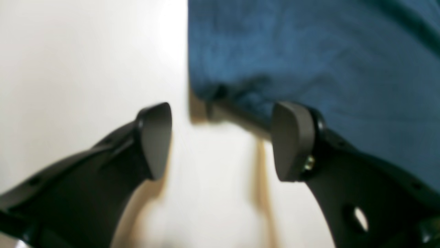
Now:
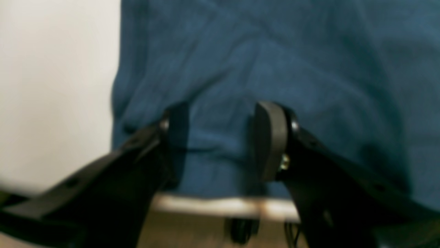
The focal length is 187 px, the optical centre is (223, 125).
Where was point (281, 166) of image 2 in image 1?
on the gripper
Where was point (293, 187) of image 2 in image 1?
on the gripper
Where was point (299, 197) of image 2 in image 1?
on the gripper
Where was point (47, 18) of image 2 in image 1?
out of view
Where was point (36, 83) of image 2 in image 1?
out of view
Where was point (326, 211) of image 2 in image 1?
on the gripper
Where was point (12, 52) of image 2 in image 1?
out of view
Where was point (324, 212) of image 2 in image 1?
on the gripper
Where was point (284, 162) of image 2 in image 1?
on the gripper
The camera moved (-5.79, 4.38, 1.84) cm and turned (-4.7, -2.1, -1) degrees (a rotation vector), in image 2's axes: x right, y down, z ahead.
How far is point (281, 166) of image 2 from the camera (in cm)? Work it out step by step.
In image 1: it moves with the camera, so can't triangulate
Depth: about 8.9 cm
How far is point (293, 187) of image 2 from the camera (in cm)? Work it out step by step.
In image 1: it moves with the camera, so can't triangulate
Depth: about 8.6 cm
